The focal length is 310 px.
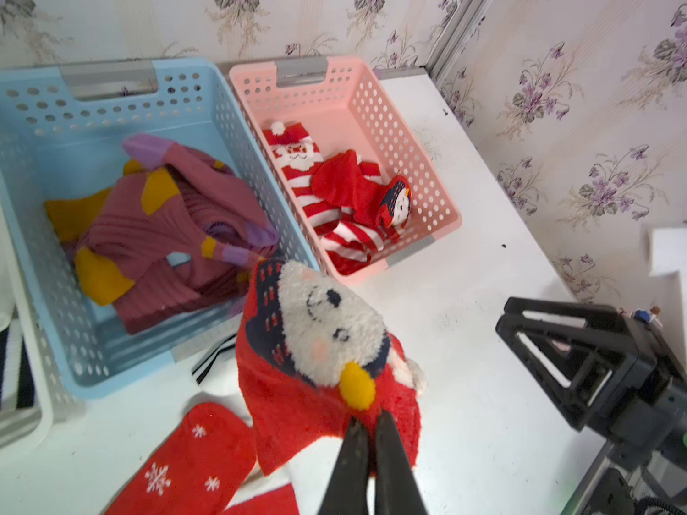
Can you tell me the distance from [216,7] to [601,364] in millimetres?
544

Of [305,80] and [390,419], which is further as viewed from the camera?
[305,80]

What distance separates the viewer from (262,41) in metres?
0.481

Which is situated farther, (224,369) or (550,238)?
(550,238)

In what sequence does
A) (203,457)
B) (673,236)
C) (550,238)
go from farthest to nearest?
(550,238) > (203,457) > (673,236)

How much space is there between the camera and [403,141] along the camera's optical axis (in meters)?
0.460

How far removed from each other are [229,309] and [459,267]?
13.53 inches

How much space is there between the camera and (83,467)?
29.4 cm

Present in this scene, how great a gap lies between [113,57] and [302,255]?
1.100ft

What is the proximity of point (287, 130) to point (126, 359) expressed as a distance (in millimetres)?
327

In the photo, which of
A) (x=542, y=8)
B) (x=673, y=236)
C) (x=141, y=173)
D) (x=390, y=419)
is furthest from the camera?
(x=542, y=8)

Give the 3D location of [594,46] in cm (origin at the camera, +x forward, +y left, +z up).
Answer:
(45.2, -40.5, 31.8)

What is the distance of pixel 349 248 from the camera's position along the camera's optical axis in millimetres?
421

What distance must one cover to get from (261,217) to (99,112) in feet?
0.686

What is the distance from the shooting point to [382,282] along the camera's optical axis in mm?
439

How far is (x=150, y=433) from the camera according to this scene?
0.316 meters

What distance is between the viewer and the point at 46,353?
26.3 centimetres

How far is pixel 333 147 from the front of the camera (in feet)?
1.638

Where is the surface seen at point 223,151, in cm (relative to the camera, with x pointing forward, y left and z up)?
(44.0, 16.1, 13.7)

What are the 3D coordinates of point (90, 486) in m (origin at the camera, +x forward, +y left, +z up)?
(0.291, 0.215, -0.184)

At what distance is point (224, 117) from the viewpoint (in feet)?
1.355

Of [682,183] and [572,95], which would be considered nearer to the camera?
[682,183]

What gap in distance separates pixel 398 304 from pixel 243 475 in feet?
0.825
